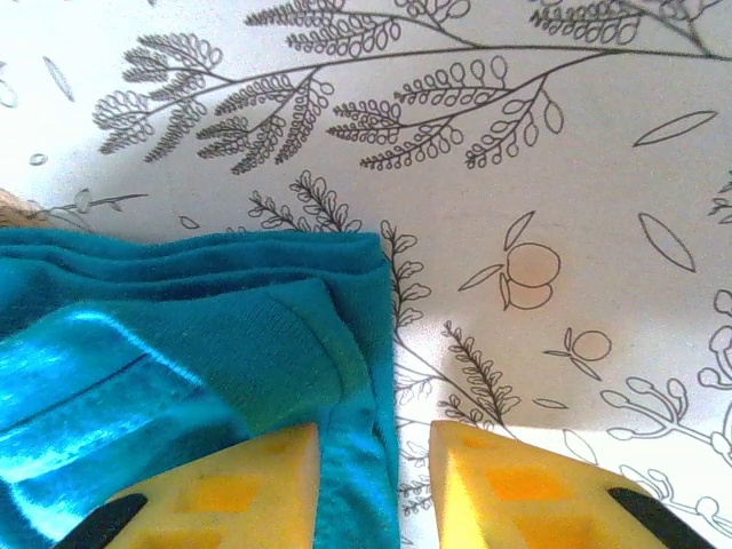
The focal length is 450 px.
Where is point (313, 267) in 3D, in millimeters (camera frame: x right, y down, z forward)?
(-11, -1, 85)

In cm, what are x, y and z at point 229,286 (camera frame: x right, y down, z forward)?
(-2.7, 0.2, 8.6)

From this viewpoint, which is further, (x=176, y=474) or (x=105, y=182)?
(x=105, y=182)

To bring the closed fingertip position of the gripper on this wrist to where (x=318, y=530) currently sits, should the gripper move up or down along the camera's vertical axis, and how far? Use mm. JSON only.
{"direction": "down", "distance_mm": 25}

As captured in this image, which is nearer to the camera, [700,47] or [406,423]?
[700,47]

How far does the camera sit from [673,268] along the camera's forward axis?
0.248 feet

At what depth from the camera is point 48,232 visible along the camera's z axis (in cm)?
9.9

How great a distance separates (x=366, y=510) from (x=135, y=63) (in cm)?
10.5

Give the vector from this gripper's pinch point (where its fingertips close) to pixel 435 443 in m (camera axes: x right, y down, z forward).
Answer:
(0.012, -0.003, -0.007)

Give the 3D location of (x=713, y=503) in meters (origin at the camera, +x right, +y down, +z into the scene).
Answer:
(0.073, 0.048, 0.093)

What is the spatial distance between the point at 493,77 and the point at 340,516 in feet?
0.319

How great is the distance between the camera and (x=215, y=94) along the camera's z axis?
8.0 centimetres

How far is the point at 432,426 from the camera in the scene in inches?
3.50

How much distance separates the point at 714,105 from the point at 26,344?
110 millimetres

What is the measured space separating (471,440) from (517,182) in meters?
0.046

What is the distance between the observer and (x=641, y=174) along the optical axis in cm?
7.1

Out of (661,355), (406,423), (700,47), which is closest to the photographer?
(700,47)

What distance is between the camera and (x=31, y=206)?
10.0cm

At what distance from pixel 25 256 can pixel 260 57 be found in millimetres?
68

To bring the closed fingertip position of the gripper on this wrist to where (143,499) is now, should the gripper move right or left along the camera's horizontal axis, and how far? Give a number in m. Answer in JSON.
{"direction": "left", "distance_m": 0.033}

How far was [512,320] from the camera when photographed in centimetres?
8.6

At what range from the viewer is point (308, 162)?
0.269 feet

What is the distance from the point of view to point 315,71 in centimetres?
7.5

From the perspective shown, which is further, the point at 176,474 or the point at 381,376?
the point at 381,376

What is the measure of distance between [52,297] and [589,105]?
0.355ft

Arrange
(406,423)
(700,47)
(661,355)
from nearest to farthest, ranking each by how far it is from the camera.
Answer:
(700,47), (661,355), (406,423)

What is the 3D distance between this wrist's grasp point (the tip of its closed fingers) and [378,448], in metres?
0.005
